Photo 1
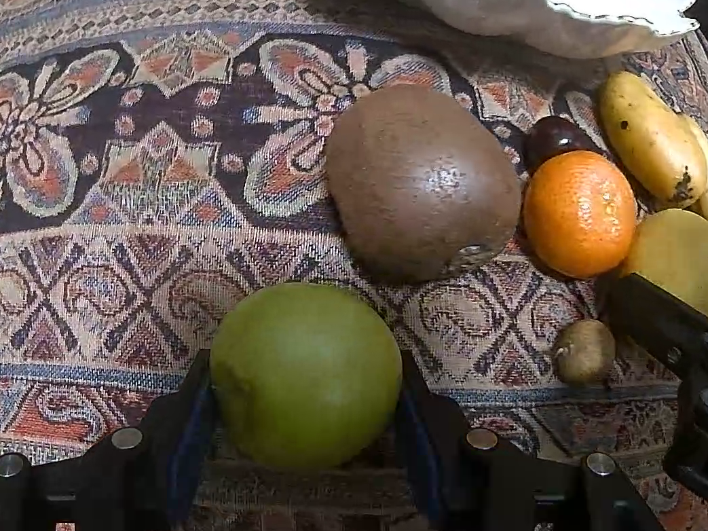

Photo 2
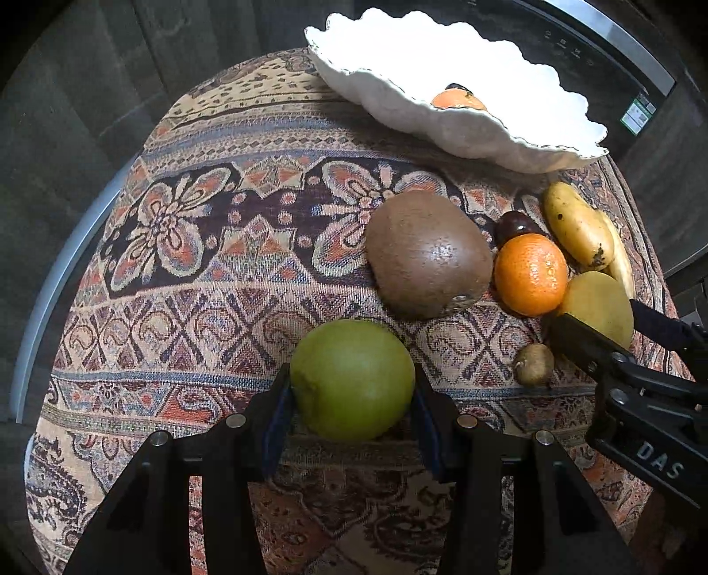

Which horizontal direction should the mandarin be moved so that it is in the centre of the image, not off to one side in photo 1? left
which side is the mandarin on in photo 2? right
